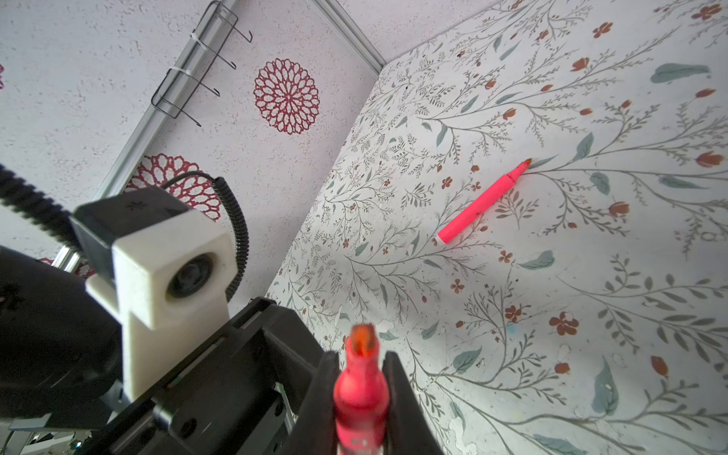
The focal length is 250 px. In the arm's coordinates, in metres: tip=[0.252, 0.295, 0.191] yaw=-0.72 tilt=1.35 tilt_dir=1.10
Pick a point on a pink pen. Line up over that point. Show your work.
Pink pen: at (499, 188)
Going straight down, the gripper lands at: (538, 419)
Offset right in the image ≈ 0.053 m (as if seen from straight overhead; perspective puts the point's pixel left of the landing spot)
Offset up in the image ≈ 0.179 m
Image right, in the arm's axes = (cos(yaw), sin(yaw)) = (cos(-0.72), sin(-0.72)) = (0.752, -0.659)
Image up, in the arm's axes = (-sin(yaw), cos(yaw)) = (0.659, 0.752)
Move = offset right × image right + offset up × image up = 0.053 × (0.752, -0.659) + 0.179 × (0.659, 0.752) = (0.158, 0.100) m
New position = tip + move = (0.252, 0.295) + (0.158, 0.100) = (0.410, 0.395) m
Distance to move = √(0.158² + 0.100²) = 0.187 m
Lined up already (within 0.02 m)? 0.187 ≥ 0.02, so no
